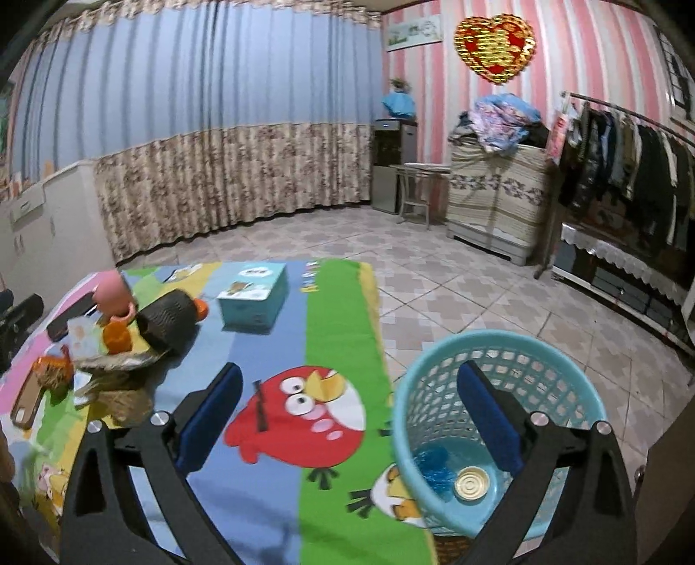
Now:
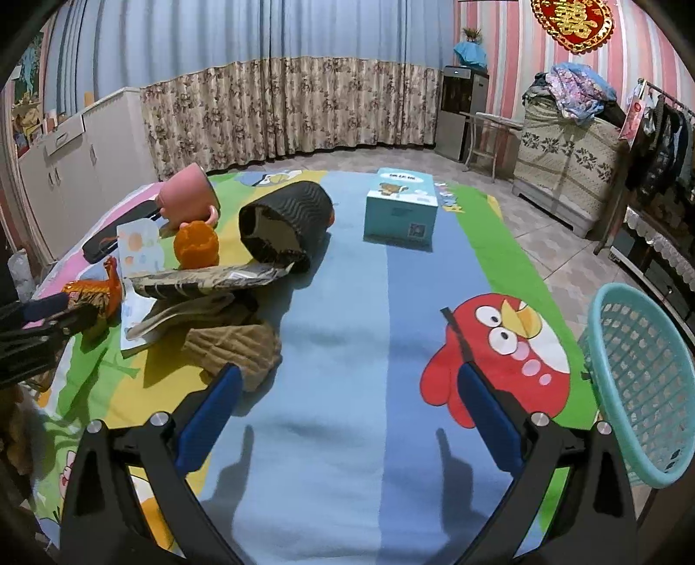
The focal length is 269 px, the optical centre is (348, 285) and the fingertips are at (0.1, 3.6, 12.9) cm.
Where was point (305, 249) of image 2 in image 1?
[171, 343]
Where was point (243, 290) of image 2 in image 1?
[132, 371]
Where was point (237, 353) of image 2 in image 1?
[122, 405]
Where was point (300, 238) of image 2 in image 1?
[166, 337]
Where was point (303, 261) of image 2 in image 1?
[172, 351]
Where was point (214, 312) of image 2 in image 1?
[120, 383]
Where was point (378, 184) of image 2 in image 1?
[232, 283]
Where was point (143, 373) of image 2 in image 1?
[86, 418]
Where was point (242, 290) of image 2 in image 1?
[131, 371]
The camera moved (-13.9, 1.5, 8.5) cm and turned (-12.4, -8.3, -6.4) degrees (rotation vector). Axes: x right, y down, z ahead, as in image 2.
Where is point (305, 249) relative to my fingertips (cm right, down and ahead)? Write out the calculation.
Match in image 1: (171, 343)
Lens distortion: too large to triangulate
Estimated depth ≈ 21.5 cm
Right of the camera = (x − centre x) × depth / focal length = (305 − 348) × 21.5 / 269 = -3.4 cm
Down from the camera = (y − centre y) × depth / focal length = (249 − 285) × 21.5 / 269 = -2.9 cm
Offset = (right, down, depth) − fingertips = (-3.4, -2.9, 21.5) − (0.1, 3.6, 12.9) = (-3.5, -6.5, 8.6) cm
Between the fingers? no
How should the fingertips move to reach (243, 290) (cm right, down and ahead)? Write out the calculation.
Match in image 1: (132, 371)
Lens distortion: too large to triangulate
Estimated depth ≈ 17.8 cm
Right of the camera ≈ -7.4 cm
Down from the camera ≈ 0.4 cm
Offset = (right, down, depth) − fingertips = (-7.4, 0.4, 17.8) − (0.1, 3.6, 12.9) = (-7.5, -3.2, 4.9) cm
Between the fingers? no
